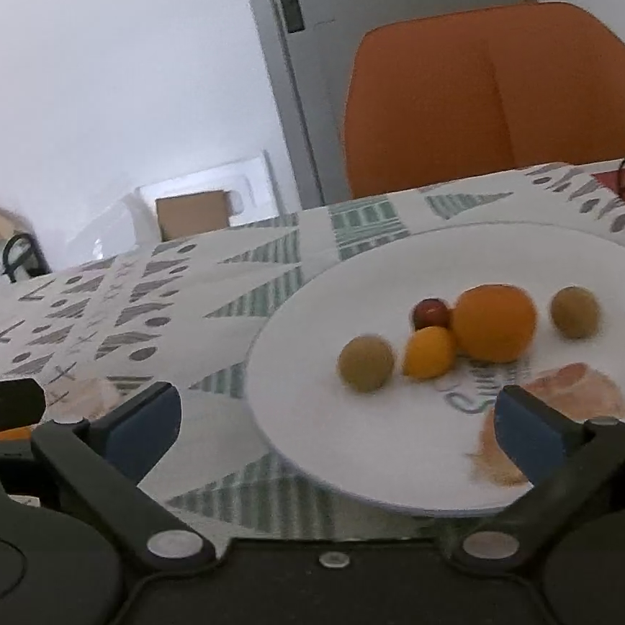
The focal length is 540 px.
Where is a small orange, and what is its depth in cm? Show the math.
Position in the image: (433, 349)
Endpoints: (426, 380), (435, 326)
Apparent size = √((435 − 426)² + (380 − 326)²) = 55 px
Real size ≈ 2.7 cm
Depth = focal length × real size ÷ apparent size = 540 × 2.7 ÷ 55 = 26.5 cm
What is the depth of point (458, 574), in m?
0.052
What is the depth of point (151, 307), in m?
0.401
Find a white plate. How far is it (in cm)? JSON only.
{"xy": [397, 446], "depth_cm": 22.3}
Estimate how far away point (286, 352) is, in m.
0.264
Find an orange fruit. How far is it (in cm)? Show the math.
Position in the image: (492, 323)
Endpoints: (495, 285), (495, 363)
Apparent size = 363 − 285 = 78 px
Real size ≈ 3.7 cm
Depth = focal length × real size ÷ apparent size = 540 × 3.7 ÷ 78 = 25.6 cm
